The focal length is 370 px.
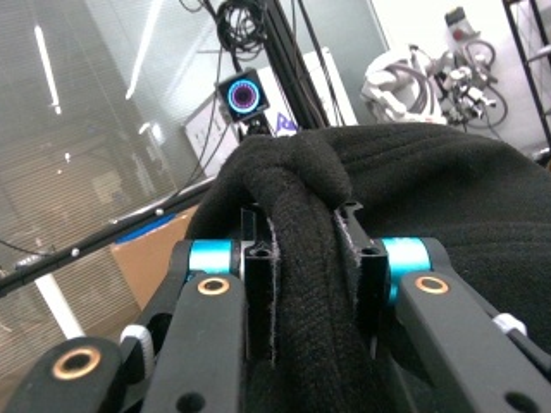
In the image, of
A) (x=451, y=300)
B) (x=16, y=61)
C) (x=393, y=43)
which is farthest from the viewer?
(x=393, y=43)

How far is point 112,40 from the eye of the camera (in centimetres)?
253.4

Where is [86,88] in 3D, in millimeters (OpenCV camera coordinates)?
(-1281, -800, 2469)

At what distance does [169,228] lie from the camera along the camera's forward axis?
174.1 centimetres

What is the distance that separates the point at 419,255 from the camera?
83 mm

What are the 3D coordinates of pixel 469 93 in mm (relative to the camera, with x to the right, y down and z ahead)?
(1409, -823, 2780)

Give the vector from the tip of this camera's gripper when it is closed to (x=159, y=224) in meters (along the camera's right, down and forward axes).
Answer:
(-0.570, 0.079, 1.679)

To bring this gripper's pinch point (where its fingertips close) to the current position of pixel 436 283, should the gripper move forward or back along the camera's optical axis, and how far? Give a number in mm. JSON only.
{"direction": "back", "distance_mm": 40}

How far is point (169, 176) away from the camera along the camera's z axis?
2.690 metres

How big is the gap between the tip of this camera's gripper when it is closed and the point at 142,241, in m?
1.695

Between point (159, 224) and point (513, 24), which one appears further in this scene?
point (513, 24)

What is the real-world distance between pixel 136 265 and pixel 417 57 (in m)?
2.526

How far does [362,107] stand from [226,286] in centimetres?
325.9

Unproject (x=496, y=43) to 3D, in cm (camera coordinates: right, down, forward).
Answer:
(171.7, -126.7, 297.0)

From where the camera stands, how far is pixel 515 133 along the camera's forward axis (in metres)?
3.049

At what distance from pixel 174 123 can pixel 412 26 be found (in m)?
2.372

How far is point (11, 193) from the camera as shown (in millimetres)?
2310

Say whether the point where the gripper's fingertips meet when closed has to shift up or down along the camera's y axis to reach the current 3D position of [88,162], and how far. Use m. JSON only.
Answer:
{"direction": "up", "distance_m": 0.307}

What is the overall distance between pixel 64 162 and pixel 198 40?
131.9 centimetres

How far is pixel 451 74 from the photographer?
295.4cm

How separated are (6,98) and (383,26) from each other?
3.264 m

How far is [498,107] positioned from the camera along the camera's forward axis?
310.2 cm

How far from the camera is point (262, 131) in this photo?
1233 mm

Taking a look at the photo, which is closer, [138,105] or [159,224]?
[159,224]

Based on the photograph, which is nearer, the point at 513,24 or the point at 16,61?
the point at 16,61

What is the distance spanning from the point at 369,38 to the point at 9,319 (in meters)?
3.627

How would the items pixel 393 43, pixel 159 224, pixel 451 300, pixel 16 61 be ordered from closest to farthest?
pixel 451 300 → pixel 159 224 → pixel 16 61 → pixel 393 43
